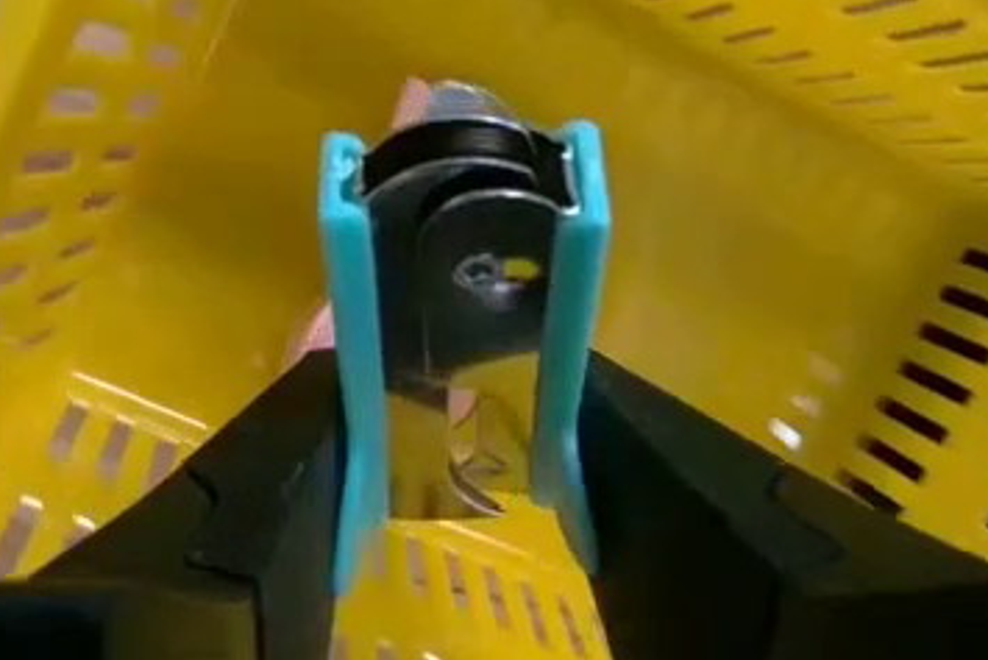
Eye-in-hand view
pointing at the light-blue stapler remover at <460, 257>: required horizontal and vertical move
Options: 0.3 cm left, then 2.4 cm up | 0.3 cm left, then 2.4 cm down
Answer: 0.3 cm left, then 2.4 cm up
